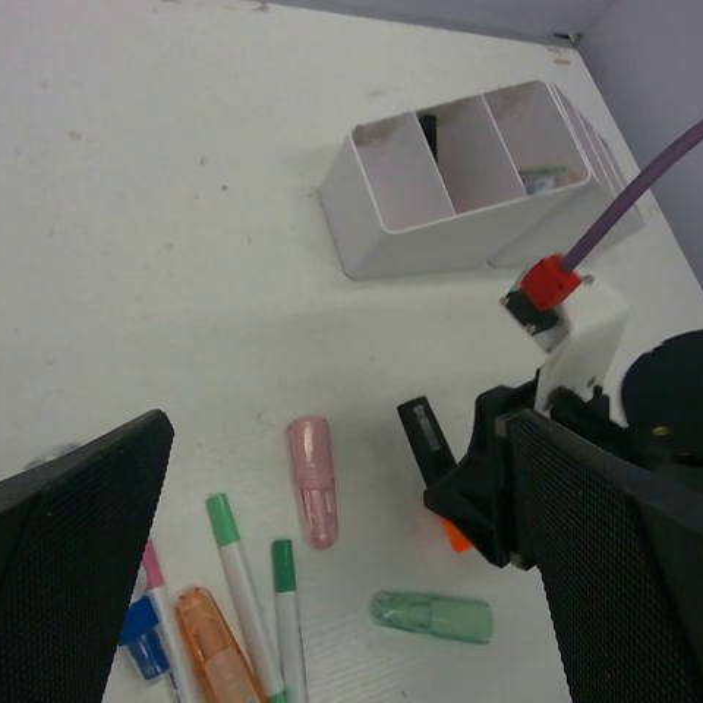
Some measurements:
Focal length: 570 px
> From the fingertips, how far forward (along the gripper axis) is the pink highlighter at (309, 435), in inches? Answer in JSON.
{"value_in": 5.2}
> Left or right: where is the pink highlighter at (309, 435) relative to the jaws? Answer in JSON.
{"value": "left"}
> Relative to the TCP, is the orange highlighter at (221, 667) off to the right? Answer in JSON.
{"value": false}
